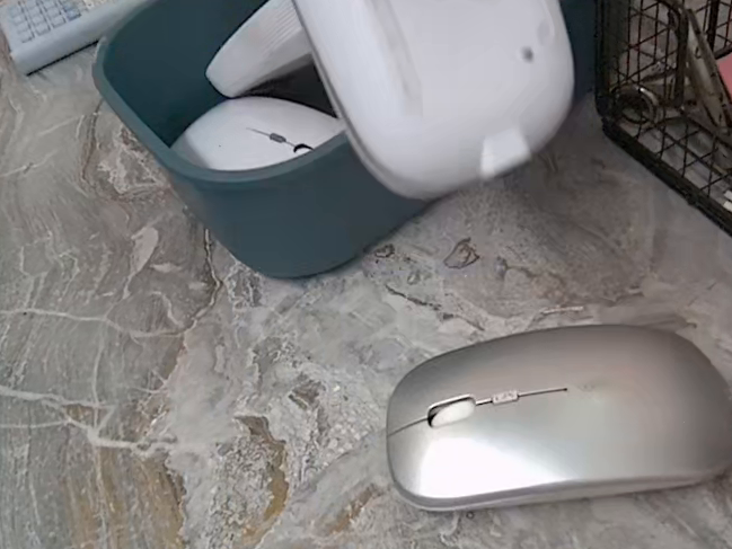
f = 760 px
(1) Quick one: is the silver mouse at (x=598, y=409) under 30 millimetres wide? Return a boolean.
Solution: False
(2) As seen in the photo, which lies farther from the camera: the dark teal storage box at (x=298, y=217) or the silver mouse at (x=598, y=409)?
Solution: The dark teal storage box
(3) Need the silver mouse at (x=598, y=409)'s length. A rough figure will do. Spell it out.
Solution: One hundred eleven millimetres
